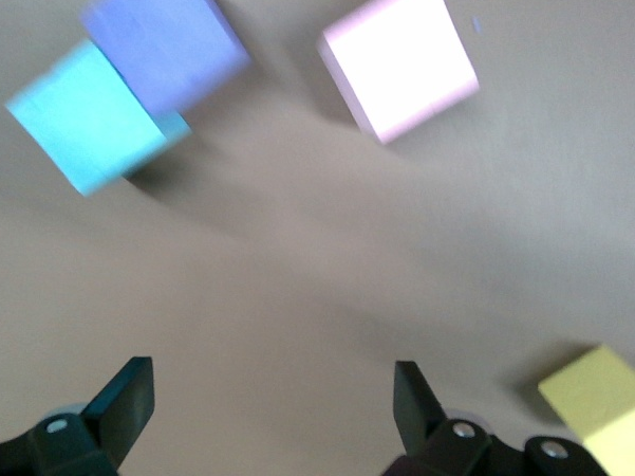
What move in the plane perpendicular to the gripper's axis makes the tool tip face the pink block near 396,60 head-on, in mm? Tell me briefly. 59 millimeters to the right and 142 millimeters up, roughly.
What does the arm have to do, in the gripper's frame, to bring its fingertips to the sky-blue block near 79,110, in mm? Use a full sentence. 109 millimeters to the left, 120 millimeters up and 67 millimeters forward to get there.
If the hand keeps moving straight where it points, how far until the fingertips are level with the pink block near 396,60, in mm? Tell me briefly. About 57 millimeters, forward only.
